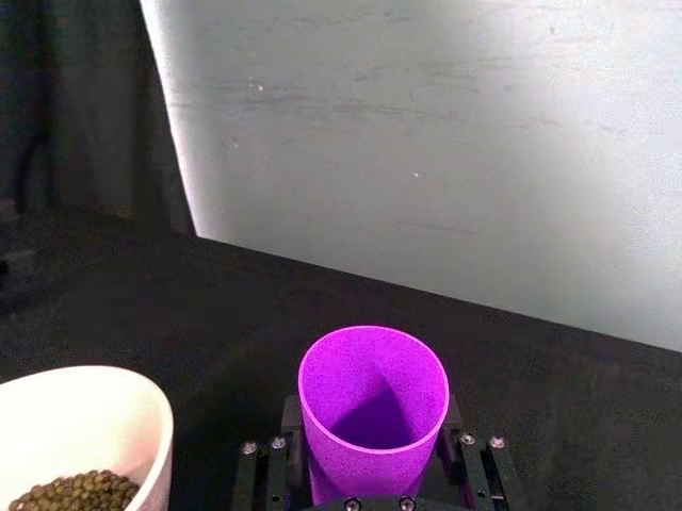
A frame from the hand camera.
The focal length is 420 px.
So how far away from us is the point at column 311, row 316 in this picture (m)?
0.404 metres

Looking at this photo, what's the depth of the point at column 585, row 130 (m)?
0.556 metres

Please tell me the depth of the pale bowl at column 106, row 409 as seen from the camera. Give it in m.
0.228 metres

What's the additional depth of the point at column 500, row 243 compared with the point at column 640, row 443 (m)?
0.419 metres

Could you work out the distance between the point at column 120, row 472 and the point at column 122, row 179 (m)?
0.781 metres

